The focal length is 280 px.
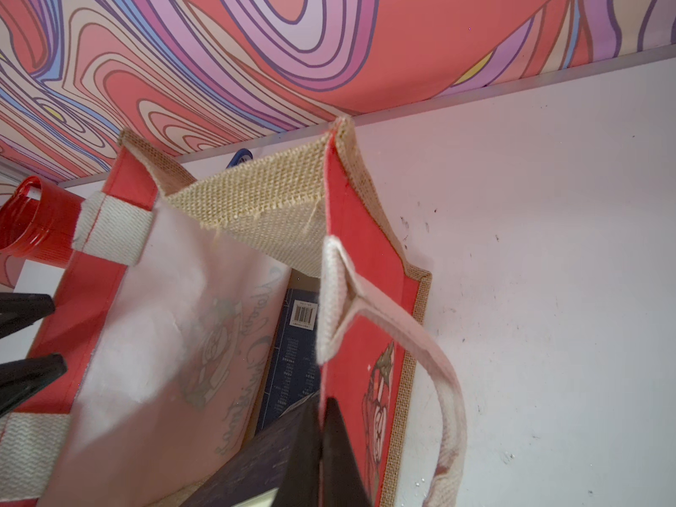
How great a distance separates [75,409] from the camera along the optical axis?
0.188 metres

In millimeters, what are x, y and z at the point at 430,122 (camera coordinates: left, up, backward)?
(-127, 168, -398)

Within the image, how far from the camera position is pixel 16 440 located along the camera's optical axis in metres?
0.162

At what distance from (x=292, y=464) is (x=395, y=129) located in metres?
0.415

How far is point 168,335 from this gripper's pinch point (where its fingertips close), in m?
0.195

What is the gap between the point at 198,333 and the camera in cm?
25.3

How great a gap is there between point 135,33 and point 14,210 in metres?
0.304

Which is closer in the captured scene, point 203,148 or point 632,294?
point 632,294

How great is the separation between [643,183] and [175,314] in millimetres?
467

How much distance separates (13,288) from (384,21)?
913 millimetres

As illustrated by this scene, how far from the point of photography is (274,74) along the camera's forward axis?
411 millimetres

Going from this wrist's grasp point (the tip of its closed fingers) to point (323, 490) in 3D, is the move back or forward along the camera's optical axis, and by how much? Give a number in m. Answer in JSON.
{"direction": "back", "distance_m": 0.031}

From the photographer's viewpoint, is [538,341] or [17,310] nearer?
[17,310]

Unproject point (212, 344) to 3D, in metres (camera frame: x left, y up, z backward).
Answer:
(0.122, -0.081, -0.268)

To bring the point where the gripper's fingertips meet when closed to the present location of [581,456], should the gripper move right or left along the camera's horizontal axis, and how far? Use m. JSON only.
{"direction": "right", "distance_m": 0.211}

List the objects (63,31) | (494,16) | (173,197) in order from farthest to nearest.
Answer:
(63,31) > (494,16) > (173,197)

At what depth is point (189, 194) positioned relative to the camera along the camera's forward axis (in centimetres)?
14.6

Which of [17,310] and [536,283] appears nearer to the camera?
[17,310]

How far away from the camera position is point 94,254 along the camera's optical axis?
0.194 meters

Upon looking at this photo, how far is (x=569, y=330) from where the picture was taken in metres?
0.283

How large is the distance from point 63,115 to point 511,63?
731 mm

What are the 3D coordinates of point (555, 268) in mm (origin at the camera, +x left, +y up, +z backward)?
(-222, -15, -302)

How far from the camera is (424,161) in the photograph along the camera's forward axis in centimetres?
38.2

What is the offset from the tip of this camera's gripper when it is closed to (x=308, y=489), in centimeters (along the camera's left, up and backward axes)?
(0.2, 0.3, 3.5)

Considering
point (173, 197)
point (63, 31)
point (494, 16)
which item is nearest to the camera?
point (173, 197)

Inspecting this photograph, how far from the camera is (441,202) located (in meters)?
0.359

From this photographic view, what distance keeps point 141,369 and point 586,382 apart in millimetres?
384
